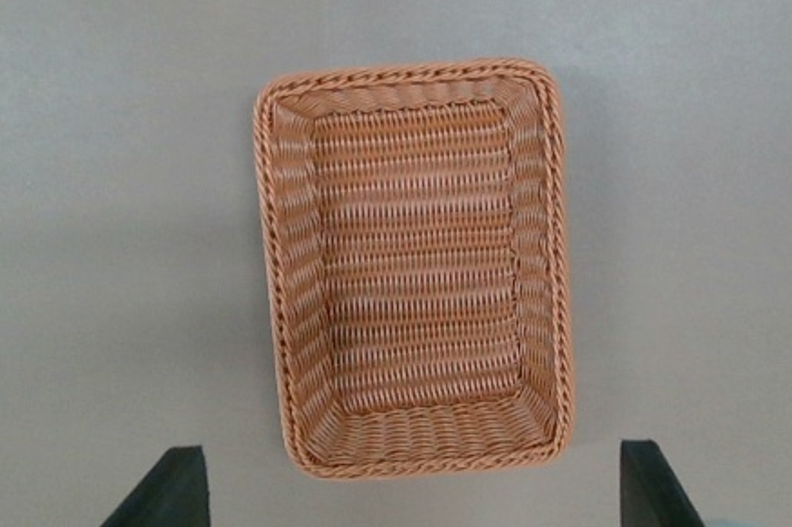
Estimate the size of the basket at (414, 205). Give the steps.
Physical size ≈ 34.0 cm
Edges: (402, 67), (436, 471)
Apparent size = √((436 − 402)² + (471 − 67)²) = 405 px
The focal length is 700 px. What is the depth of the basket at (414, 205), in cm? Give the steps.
Depth = focal length × physical size / apparent size = 700 × 34.0 / 405 = 58.8 cm
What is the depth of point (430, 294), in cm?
63.3
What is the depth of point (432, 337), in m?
0.639
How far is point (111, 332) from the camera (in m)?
0.638
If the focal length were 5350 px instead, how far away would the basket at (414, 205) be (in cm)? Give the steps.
Depth = focal length × physical size / apparent size = 5350 × 34.0 / 405 = 449.1 cm
